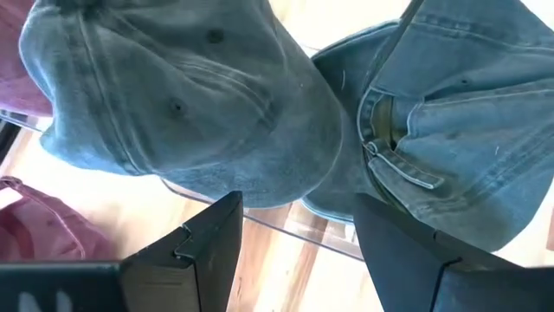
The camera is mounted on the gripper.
Q1. which direction does the hat at 182,82 need to be dragged to reach the maroon cloth at 23,100, right or left?
A1. left

Q2. The hat at 182,82 stays put; to reach it, must the maroon cloth at 23,100 move farther from the camera or closer to it?
A2. closer

